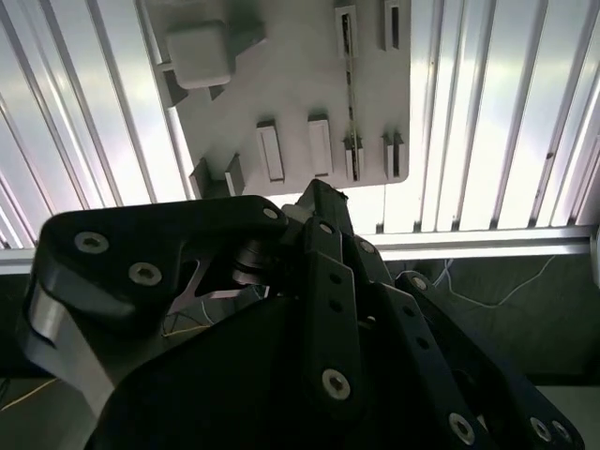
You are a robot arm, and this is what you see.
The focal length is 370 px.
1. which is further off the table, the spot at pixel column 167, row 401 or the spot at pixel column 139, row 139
Of the spot at pixel column 167, row 401 and the spot at pixel column 139, row 139, the spot at pixel column 167, row 401 is higher.
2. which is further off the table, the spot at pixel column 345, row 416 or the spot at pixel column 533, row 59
The one that's higher is the spot at pixel column 345, row 416.
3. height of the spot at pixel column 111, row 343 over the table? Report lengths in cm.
Measured up from the table, the spot at pixel column 111, row 343 is at 29.5 cm.
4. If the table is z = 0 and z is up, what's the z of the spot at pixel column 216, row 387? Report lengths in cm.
Measured up from the table, the spot at pixel column 216, row 387 is at 30.3 cm.
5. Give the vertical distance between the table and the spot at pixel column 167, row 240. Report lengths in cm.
The spot at pixel column 167, row 240 is 27.3 cm above the table.
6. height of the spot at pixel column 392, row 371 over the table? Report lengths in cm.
Relative to the table, the height of the spot at pixel column 392, row 371 is 28.8 cm.
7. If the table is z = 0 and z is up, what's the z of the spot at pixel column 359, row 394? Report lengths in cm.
The spot at pixel column 359, row 394 is 30.1 cm above the table.
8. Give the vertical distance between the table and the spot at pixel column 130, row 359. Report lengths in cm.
Relative to the table, the height of the spot at pixel column 130, row 359 is 29.7 cm.
